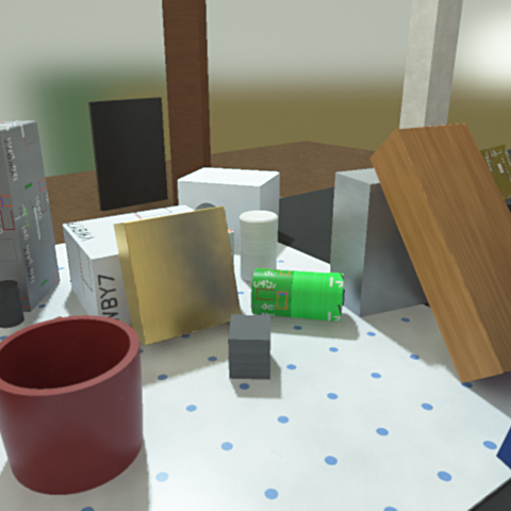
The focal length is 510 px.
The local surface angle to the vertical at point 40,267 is 0 degrees.
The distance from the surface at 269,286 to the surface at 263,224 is 69 mm.
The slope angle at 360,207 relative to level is 90 degrees.
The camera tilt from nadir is 69 degrees.
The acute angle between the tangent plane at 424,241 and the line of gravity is 0 degrees.
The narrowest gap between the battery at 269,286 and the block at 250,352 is 36 mm.
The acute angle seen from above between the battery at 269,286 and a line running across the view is 9 degrees.
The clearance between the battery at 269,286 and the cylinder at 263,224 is 33 mm.
